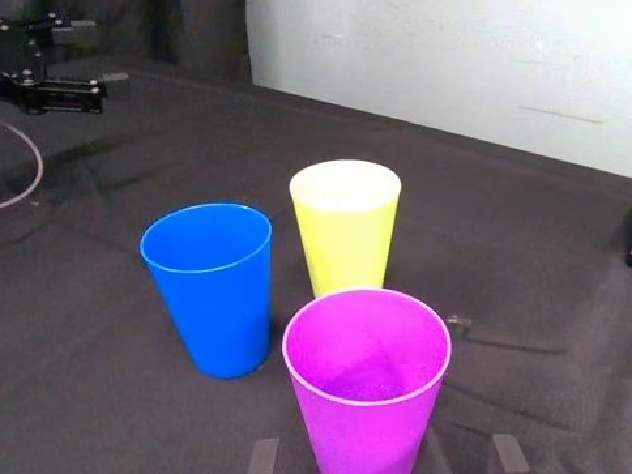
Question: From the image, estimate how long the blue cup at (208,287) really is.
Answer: 9.4 centimeters

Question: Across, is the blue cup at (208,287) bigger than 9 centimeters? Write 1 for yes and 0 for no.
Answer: 0

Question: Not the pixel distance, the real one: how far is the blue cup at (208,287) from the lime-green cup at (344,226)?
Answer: 8.0 centimeters

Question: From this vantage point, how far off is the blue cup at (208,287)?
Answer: 23.7 centimeters

